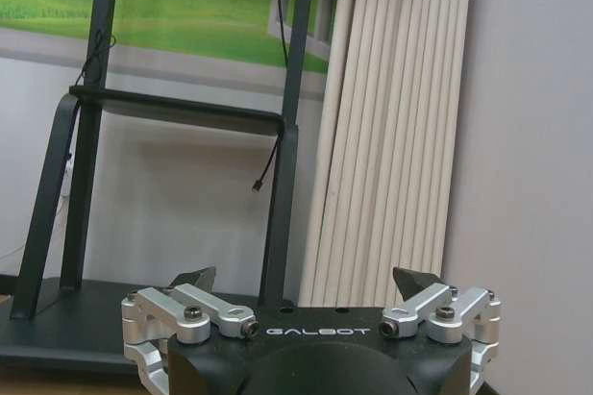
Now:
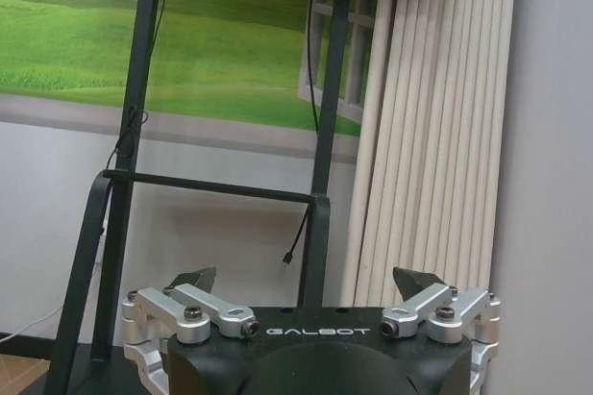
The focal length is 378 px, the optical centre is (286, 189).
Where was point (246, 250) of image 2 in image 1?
[217, 185]
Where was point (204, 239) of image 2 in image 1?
[174, 174]
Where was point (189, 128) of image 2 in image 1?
[159, 62]
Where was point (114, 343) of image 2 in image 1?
[85, 273]
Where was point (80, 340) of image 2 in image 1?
[46, 276]
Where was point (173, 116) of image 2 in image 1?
[142, 50]
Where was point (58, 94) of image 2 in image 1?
[18, 24]
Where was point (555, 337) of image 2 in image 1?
[503, 244]
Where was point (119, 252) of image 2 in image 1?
[87, 181]
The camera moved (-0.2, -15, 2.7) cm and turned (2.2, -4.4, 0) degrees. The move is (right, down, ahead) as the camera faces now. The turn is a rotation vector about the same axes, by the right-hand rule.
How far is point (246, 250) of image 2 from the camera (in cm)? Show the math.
Match in image 1: (217, 185)
Lens distortion: small
With the camera's turn undone = (217, 185) rotated by (-2.2, 4.4, 0) degrees = (247, 199)
Disparity in y = 199 − 250 = -51 px
Pixels from centre = 199 − 189 = 10 px
Depth = (focal length × move down − pixels from centre × move ahead) ÷ disparity = (378 × (-15) − 10 × 2.7) ÷ (-51) = (-5670 − 27) ÷ (-51) = -5697 ÷ (-51) = 111.7 cm
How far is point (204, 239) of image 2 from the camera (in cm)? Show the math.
Match in image 1: (174, 174)
Lens distortion: small
With the camera's turn undone = (174, 174) rotated by (-2.2, 4.4, 0) degrees = (205, 189)
Disparity in y = 189 − 239 = -50 px
Pixels from centre = 189 − 189 = 0 px
Depth = (focal length × move down − pixels from centre × move ahead) ÷ disparity = (378 × (-15) − 0 × 2.7) ÷ (-50) = (-5670 − 0) ÷ (-50) = -5670 ÷ (-50) = 113.4 cm
